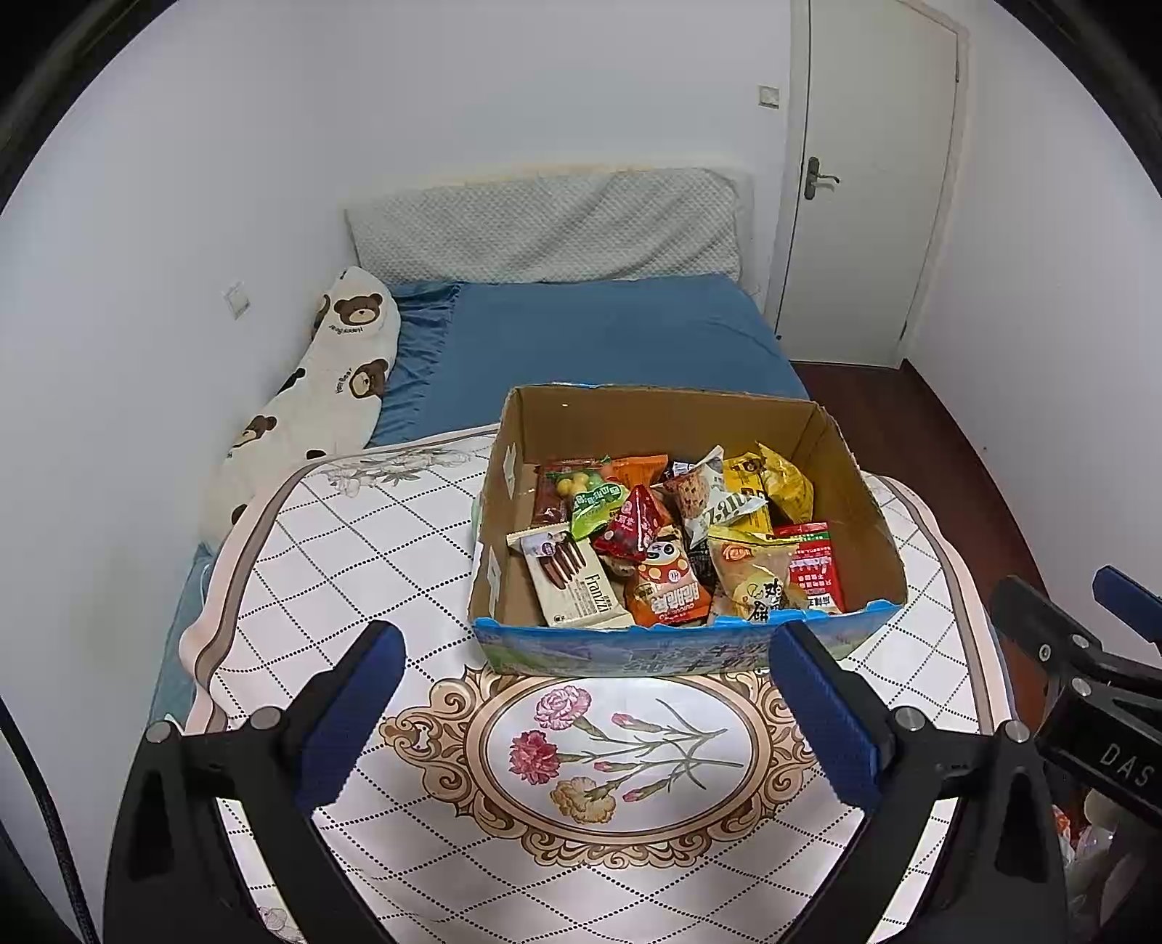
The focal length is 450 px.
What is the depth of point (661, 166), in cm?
130.6
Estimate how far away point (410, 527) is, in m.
0.432
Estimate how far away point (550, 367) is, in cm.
122.4
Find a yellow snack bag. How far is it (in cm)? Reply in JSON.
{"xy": [792, 493], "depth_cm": 41.0}
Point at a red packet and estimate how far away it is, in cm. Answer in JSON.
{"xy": [627, 539], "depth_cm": 37.8}
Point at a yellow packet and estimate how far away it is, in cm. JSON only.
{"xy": [744, 470], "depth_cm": 46.6}
